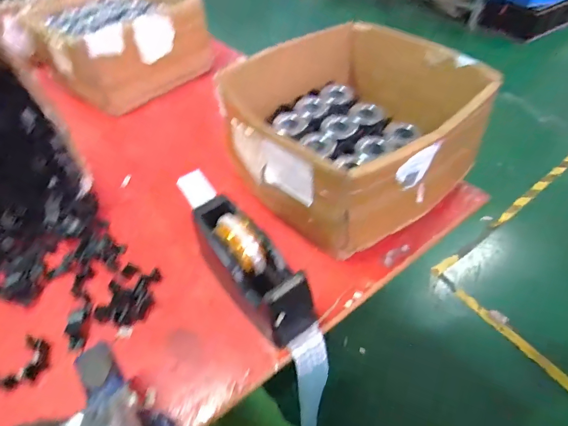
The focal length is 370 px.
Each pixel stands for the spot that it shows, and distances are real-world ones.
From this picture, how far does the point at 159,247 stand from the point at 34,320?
0.192m

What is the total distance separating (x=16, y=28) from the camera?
0.918m

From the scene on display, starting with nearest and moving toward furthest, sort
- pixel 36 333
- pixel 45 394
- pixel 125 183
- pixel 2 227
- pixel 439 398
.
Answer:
pixel 45 394 < pixel 36 333 < pixel 2 227 < pixel 125 183 < pixel 439 398

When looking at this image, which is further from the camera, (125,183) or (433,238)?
(125,183)

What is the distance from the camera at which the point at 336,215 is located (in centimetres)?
47.5

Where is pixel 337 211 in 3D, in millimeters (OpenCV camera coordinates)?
(68, -2, 471)

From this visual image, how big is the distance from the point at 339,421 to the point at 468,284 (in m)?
0.679

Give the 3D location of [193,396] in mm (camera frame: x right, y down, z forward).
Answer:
(-106, 215, 433)

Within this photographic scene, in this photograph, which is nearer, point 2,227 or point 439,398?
point 2,227

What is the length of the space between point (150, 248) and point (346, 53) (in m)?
0.509

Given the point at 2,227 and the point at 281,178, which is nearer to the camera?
the point at 281,178

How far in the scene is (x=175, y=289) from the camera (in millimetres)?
540

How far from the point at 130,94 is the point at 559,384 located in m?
1.513

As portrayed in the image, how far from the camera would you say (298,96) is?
706mm

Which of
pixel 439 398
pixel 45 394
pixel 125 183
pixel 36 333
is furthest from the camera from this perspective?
pixel 439 398

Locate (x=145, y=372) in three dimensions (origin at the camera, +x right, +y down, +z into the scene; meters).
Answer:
(-0.169, 0.195, 0.452)

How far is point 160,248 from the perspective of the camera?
1.985 feet

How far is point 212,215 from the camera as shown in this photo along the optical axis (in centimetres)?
50.3

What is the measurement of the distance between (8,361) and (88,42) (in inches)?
23.87

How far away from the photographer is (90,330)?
1.599ft

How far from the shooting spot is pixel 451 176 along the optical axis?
56.7 cm

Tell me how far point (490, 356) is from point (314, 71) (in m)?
1.193

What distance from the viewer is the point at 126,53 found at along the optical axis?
0.798m
